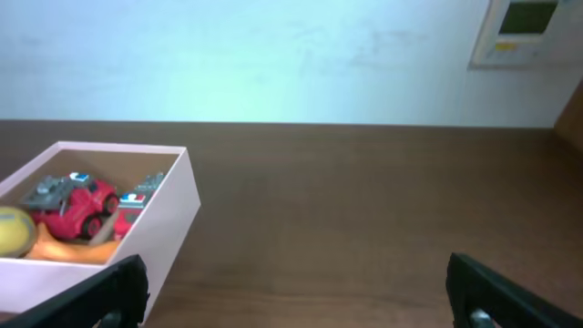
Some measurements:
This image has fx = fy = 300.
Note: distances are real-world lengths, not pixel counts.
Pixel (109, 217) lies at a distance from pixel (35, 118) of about 47 cm.
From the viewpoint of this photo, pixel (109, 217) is 42 cm away.
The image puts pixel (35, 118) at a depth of 69 cm.
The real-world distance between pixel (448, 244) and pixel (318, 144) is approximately 29 cm.
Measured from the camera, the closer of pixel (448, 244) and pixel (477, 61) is pixel (448, 244).
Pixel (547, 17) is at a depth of 51 cm.
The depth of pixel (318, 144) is 59 cm.
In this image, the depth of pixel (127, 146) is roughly 40 cm.
